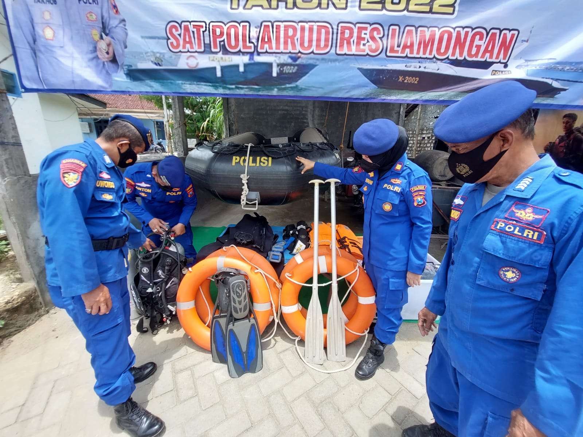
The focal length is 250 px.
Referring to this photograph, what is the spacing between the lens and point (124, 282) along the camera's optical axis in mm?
1491

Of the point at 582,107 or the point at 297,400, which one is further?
the point at 582,107

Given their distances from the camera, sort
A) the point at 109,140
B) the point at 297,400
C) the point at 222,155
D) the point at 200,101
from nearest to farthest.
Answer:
the point at 109,140, the point at 297,400, the point at 222,155, the point at 200,101

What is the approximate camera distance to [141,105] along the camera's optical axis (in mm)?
12852

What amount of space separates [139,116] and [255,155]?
487 inches

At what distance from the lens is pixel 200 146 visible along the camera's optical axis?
2.72 metres

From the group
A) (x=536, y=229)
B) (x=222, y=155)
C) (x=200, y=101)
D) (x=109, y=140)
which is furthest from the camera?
(x=200, y=101)

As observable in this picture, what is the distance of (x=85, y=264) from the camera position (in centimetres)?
111

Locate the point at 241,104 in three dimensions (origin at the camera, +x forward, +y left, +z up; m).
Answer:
(5.06, 1.04, 2.36)

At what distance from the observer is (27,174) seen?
83.0 inches

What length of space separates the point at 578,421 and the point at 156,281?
2249 millimetres

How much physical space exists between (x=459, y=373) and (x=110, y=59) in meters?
2.93

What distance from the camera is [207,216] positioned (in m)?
4.27

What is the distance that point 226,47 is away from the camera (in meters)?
1.90

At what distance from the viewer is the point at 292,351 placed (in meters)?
1.94

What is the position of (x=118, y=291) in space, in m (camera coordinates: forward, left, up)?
(1.36, 0.96, -0.41)

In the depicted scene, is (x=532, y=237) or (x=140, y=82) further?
(x=140, y=82)

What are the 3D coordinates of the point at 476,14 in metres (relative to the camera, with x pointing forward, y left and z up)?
(1.81, -1.37, 1.51)

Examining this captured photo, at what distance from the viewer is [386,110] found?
217 inches

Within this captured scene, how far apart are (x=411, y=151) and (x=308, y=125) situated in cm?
508

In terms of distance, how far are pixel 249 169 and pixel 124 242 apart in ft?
4.01

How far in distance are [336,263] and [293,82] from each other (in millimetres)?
1485
